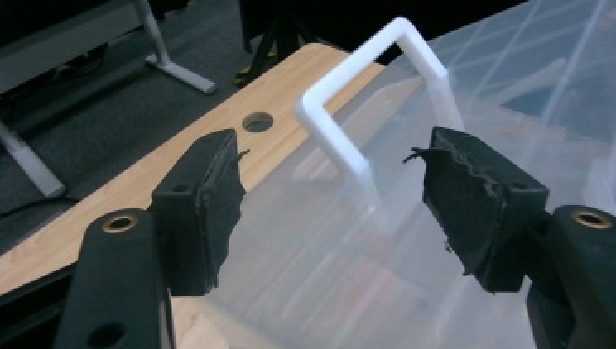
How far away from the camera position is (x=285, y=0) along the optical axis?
1452mm

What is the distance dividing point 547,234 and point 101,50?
2.329 metres

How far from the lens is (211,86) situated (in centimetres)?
168.3

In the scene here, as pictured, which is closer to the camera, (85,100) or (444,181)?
(444,181)

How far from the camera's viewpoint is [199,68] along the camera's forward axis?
186.9 cm

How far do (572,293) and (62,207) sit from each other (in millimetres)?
1576

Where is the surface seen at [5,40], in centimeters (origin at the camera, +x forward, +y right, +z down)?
(148.2, -126.0, -56.0)

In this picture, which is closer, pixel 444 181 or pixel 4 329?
pixel 4 329

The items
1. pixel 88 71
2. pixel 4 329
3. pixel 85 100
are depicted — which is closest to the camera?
pixel 4 329

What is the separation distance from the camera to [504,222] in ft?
0.251

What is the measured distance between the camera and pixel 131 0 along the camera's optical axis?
1.612m

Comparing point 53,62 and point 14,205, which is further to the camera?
point 53,62

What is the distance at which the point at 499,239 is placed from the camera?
0.257 feet

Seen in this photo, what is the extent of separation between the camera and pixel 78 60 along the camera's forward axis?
1.887 m

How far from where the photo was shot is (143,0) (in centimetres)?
162.6

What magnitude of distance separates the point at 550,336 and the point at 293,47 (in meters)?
1.726

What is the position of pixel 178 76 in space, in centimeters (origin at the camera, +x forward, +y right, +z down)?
(177.2, -64.4, -48.5)

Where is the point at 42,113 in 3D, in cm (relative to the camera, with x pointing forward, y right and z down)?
(167.9, -125.1, -28.9)

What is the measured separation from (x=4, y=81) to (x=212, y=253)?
1.764m

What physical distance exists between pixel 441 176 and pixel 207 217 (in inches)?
2.56

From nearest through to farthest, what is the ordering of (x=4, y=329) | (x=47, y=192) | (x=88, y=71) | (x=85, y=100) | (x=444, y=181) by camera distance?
(x=4, y=329) → (x=444, y=181) → (x=47, y=192) → (x=85, y=100) → (x=88, y=71)

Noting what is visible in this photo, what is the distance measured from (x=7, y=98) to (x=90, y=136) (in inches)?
21.87

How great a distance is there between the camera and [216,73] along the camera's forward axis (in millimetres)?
1830
